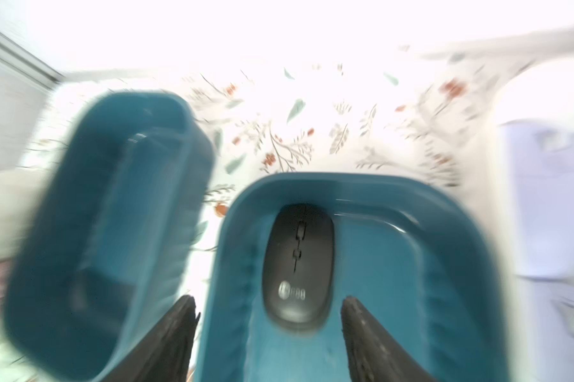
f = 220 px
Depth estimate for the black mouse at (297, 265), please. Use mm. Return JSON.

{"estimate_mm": 182}

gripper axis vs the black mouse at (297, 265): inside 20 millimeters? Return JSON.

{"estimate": false}

